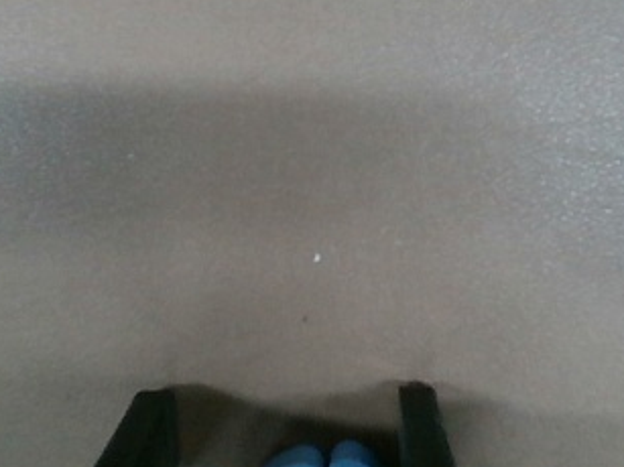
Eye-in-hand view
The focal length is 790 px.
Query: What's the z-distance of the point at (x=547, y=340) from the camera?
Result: 157 millimeters
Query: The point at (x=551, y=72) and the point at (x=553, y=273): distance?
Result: 40 millimeters
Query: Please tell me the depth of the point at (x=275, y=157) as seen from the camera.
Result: 158 millimeters
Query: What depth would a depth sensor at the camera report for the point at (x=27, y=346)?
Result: 166 millimeters
